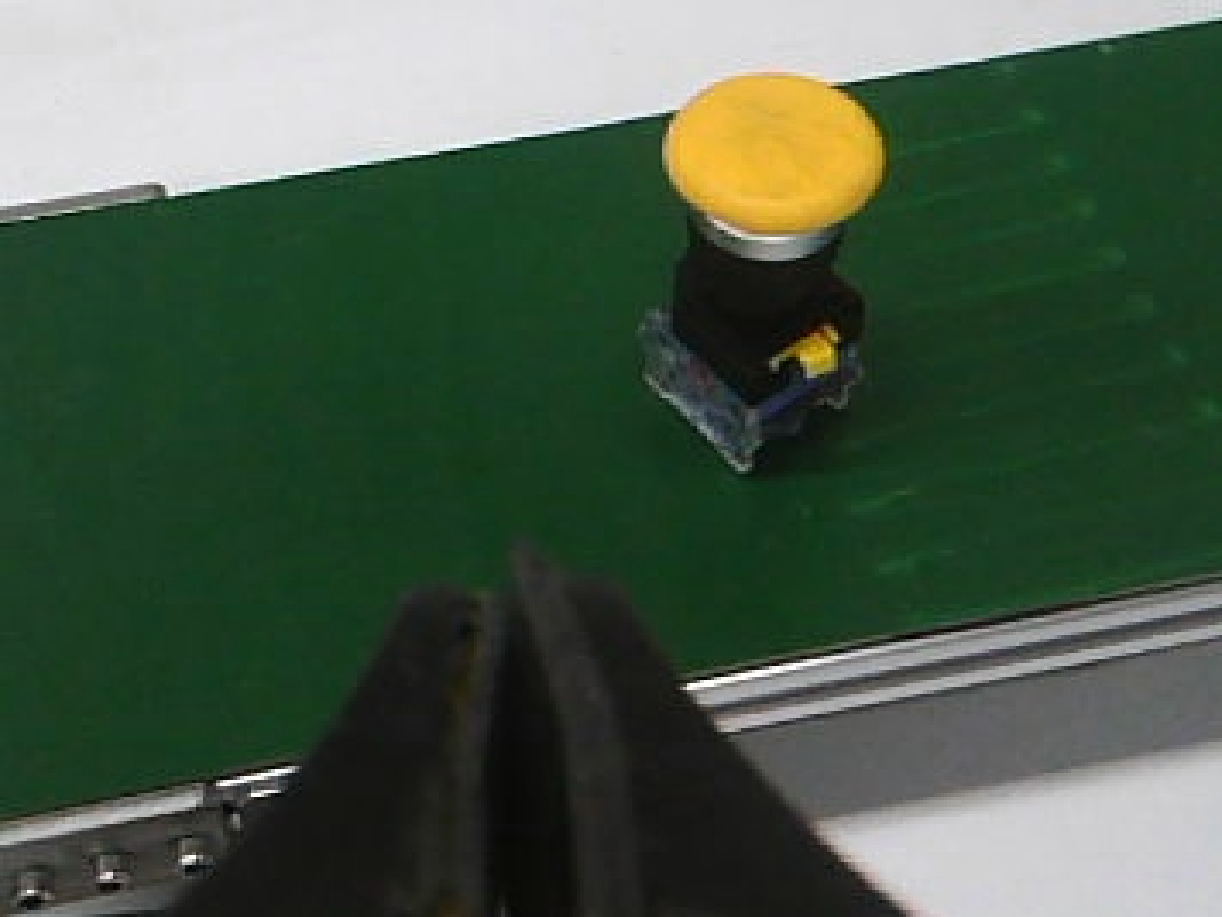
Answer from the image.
- gripper opening for the yellow button at (774,152) (mm): 36
- the yellow button at (774,152) observed depth (mm): 277
